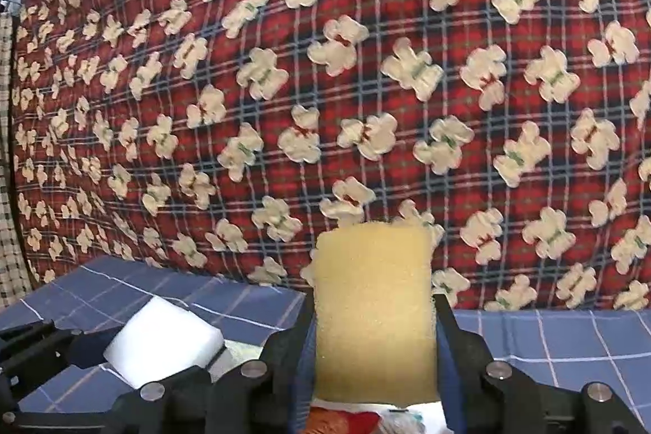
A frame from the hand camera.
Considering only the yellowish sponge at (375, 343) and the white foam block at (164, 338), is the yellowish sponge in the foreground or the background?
the foreground
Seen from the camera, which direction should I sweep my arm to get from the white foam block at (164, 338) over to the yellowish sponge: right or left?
right
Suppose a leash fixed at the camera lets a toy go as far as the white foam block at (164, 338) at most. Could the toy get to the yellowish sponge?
yes
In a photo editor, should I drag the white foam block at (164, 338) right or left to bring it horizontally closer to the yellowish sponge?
right
